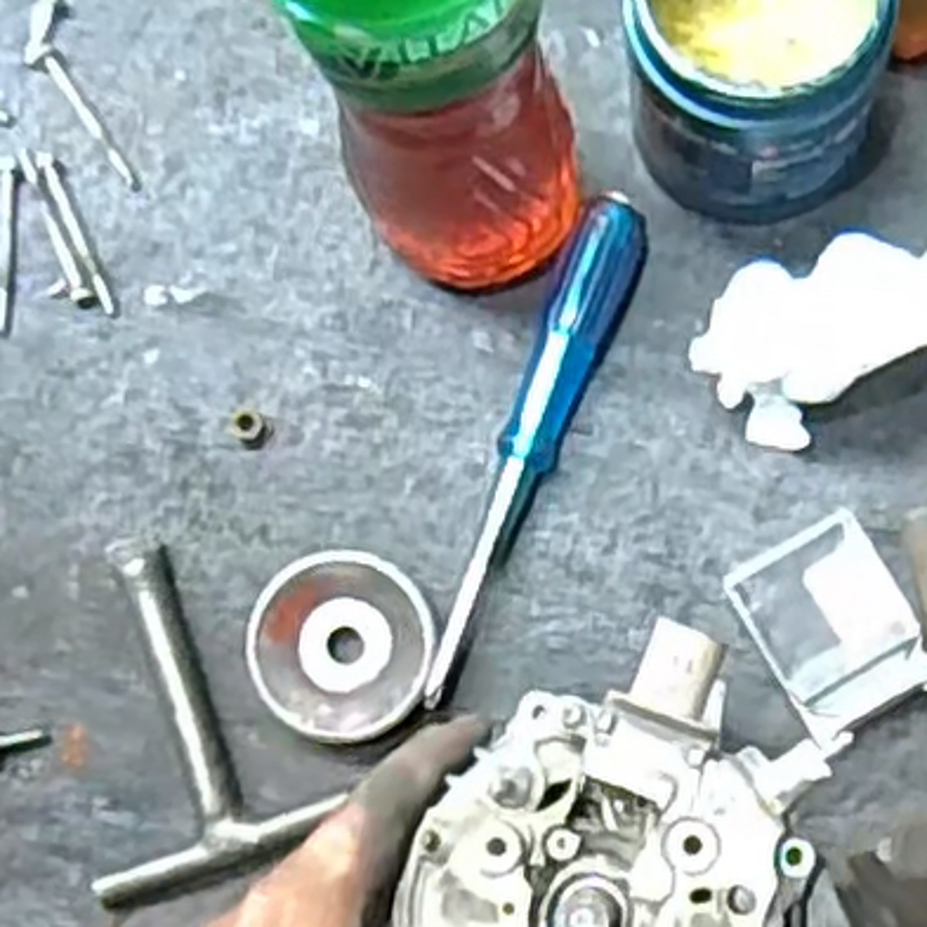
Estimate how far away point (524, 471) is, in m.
0.53
